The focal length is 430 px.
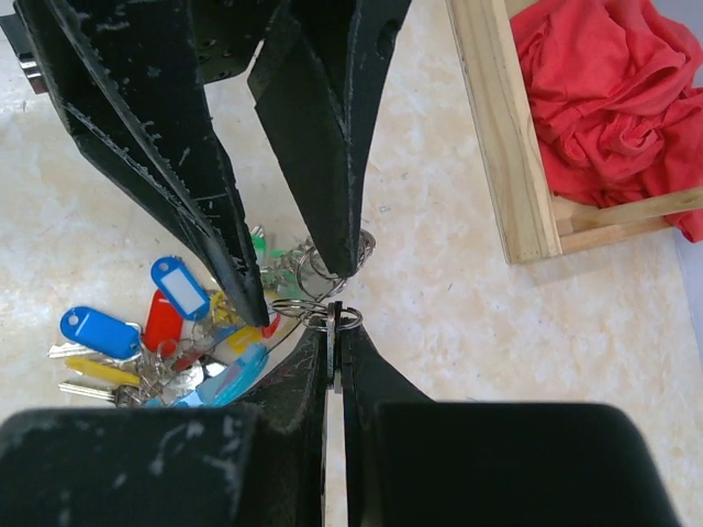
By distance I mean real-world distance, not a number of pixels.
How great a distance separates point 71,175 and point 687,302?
647 millimetres

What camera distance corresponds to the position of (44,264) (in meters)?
0.264

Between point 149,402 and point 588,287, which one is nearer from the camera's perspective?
point 149,402

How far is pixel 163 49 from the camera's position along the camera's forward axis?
73 mm

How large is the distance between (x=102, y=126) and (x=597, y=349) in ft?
1.586

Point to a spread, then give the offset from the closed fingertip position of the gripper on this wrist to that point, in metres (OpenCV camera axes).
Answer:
(604, 99), offset (0.227, -0.168, 0.226)

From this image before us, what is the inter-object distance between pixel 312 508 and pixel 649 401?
1.772 ft

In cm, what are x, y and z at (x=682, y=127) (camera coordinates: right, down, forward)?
(31.3, -13.1, 40.1)

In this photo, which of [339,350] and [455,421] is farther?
[339,350]

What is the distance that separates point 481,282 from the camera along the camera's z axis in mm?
397

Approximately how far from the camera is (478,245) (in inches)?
15.74

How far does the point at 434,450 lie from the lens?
0.032m

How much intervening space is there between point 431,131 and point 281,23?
293 mm

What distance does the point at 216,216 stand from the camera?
0.105 meters

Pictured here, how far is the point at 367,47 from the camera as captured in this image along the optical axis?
0.334 ft

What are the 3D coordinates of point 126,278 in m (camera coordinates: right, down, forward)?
(-0.148, 0.007, 0.282)

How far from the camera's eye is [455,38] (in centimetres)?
41.3

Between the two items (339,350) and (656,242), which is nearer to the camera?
(339,350)
